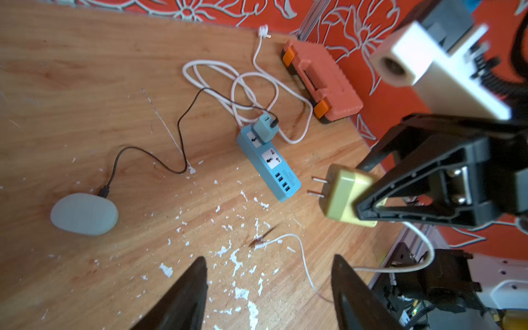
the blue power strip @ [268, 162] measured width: 5.5 cm
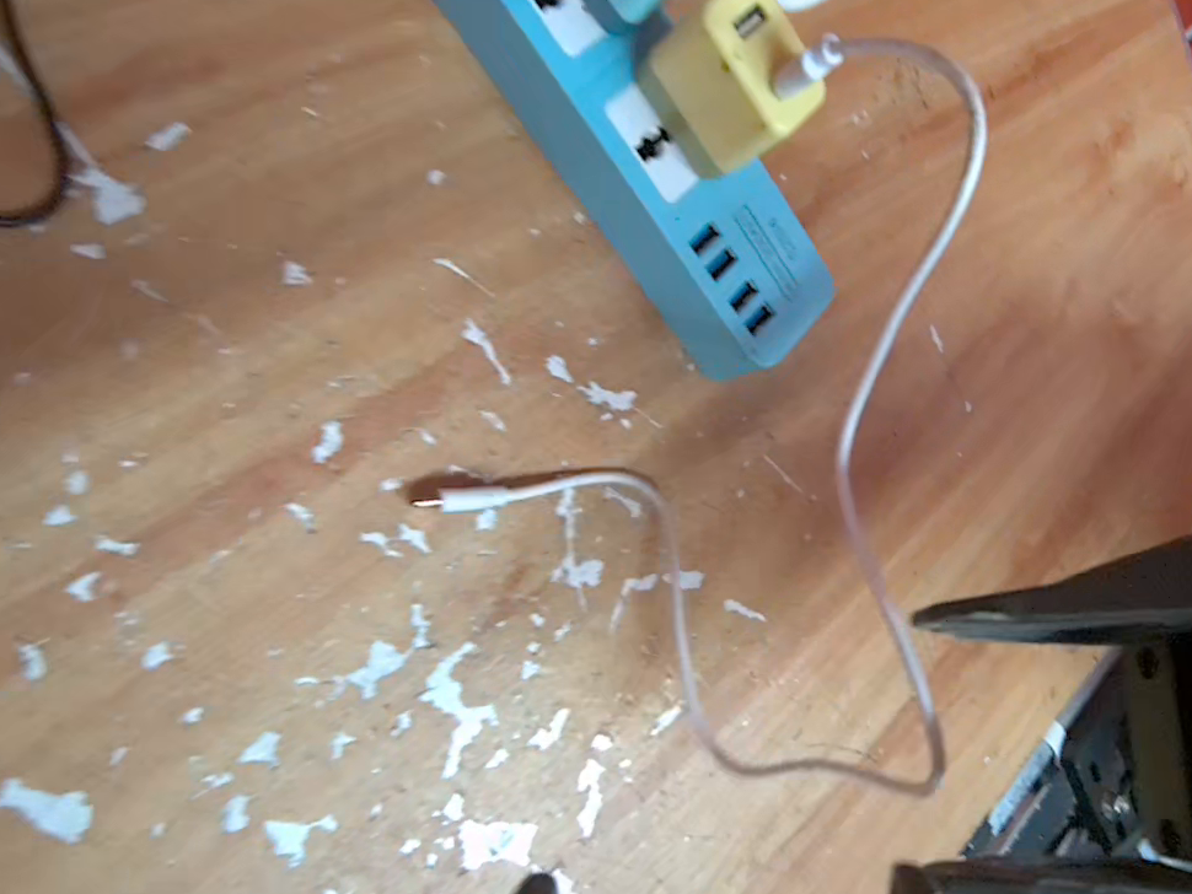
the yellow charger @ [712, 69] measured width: 4.5 cm
